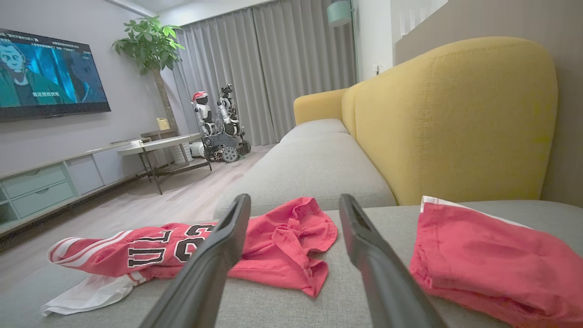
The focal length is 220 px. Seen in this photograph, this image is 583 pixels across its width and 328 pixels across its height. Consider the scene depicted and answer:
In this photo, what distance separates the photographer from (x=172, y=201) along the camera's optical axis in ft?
6.068

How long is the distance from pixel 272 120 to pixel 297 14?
153.2 centimetres

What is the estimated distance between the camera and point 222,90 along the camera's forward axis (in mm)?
2864

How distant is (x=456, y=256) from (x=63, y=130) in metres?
3.041

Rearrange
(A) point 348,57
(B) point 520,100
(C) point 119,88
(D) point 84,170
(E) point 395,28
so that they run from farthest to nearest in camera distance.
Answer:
(A) point 348,57, (C) point 119,88, (D) point 84,170, (E) point 395,28, (B) point 520,100

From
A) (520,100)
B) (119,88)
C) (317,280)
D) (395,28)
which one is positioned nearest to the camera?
(317,280)

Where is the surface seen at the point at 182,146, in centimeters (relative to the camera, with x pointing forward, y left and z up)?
(310.1, 150.8, 50.0)

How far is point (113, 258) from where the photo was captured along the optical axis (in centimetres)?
31.6

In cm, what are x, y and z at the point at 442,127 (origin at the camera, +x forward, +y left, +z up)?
(48.2, -32.5, 12.0)

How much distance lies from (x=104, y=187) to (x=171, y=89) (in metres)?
2.149

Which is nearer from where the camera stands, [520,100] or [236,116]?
[520,100]

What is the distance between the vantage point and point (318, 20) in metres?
3.165

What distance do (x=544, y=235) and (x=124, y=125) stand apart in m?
3.507

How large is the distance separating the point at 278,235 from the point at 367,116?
2.934ft

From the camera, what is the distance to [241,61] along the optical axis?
3488mm

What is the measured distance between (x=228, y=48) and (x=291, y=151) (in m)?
3.156

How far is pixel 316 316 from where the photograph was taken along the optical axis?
0.237 meters

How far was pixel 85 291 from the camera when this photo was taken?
33.8 cm

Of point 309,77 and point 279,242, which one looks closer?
point 279,242

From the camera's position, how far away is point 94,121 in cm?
237.3

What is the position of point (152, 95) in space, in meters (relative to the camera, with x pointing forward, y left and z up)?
(3.216, 2.020, 1.256)

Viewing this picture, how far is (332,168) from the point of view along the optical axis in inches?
30.96

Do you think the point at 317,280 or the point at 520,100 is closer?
the point at 317,280
